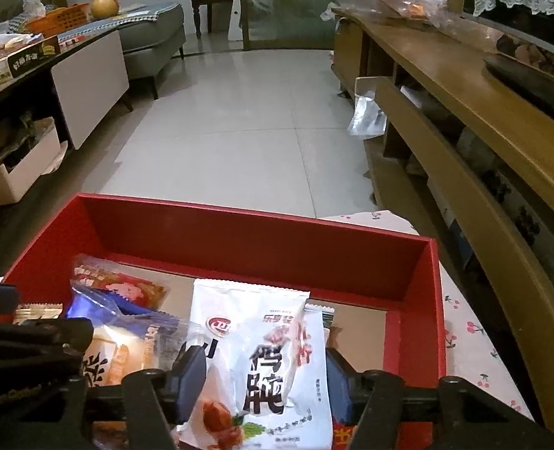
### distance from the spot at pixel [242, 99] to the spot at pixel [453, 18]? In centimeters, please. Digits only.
92.9

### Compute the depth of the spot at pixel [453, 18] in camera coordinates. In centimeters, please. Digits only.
66.5

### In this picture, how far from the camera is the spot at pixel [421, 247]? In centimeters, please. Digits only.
22.1

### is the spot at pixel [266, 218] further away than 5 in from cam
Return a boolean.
true

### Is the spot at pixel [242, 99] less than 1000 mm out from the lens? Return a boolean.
false

